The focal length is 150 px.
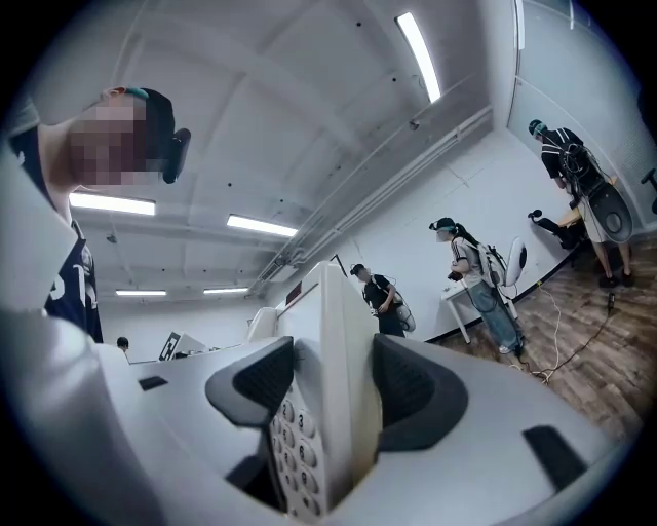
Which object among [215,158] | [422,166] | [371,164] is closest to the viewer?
[215,158]

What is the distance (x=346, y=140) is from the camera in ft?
8.20

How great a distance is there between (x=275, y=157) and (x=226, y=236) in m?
2.10

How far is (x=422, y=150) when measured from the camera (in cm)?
249.2

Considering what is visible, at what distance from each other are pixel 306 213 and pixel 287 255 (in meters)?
1.25

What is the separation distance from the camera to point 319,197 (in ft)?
11.58

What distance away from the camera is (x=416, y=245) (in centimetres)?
272.3

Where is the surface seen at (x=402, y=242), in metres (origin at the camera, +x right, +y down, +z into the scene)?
(1.382, -0.366, 2.889)

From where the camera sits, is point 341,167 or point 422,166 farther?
point 341,167

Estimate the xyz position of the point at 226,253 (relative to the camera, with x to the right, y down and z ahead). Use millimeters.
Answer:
(-2685, -212, 3496)

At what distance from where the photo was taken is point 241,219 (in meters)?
2.05

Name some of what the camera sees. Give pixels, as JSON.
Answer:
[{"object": "telephone", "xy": [331, 389]}]

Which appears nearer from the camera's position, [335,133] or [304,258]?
[335,133]

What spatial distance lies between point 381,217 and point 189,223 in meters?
3.97

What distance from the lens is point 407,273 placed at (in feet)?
9.23

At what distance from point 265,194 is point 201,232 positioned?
1.61 m

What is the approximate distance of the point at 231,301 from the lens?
5019 mm

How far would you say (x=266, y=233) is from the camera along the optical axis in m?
3.60
